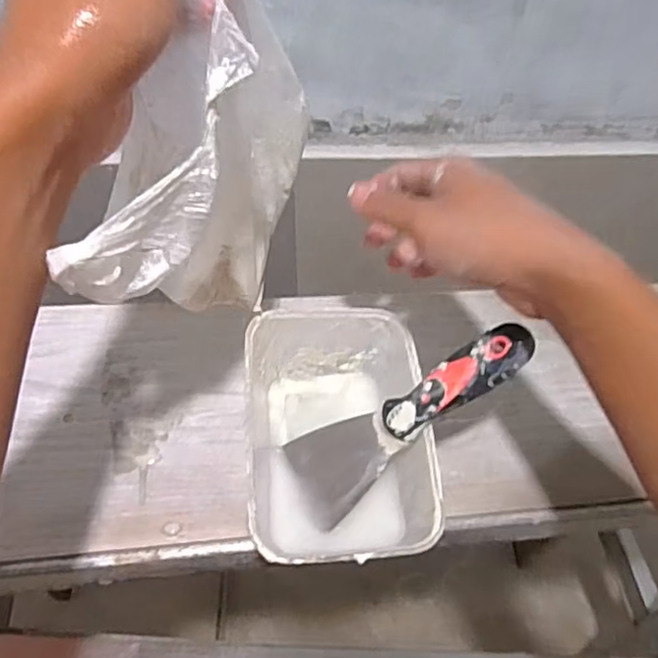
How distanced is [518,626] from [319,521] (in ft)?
4.088

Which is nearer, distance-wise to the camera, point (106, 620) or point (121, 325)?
point (121, 325)

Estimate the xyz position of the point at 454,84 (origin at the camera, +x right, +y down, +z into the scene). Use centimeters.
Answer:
(14.9, -28.9, 73.0)

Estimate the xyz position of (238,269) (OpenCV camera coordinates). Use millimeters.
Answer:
(-57, -37, 393)

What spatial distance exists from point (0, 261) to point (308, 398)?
290 millimetres

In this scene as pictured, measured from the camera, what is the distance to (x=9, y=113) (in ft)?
0.715

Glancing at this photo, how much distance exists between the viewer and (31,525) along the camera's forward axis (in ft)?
1.367

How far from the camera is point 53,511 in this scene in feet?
1.390

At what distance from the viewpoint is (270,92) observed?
35.3 centimetres

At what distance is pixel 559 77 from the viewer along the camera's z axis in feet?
2.412

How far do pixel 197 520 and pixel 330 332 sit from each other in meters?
0.164

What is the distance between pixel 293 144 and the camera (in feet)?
1.297

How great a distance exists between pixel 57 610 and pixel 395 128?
111.3cm

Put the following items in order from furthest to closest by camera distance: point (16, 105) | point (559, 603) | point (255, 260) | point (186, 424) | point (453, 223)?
1. point (559, 603)
2. point (186, 424)
3. point (255, 260)
4. point (453, 223)
5. point (16, 105)

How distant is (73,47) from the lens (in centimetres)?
22.1

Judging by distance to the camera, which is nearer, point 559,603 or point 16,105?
point 16,105

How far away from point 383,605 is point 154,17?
1424 millimetres

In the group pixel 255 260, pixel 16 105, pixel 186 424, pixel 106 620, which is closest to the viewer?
pixel 16 105

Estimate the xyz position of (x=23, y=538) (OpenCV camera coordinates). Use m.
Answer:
(-0.202, 0.138, 0.411)

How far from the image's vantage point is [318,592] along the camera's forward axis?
4.674 feet

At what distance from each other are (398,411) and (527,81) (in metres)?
0.519

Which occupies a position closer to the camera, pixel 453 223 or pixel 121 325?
pixel 453 223

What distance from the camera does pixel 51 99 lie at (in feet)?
0.734
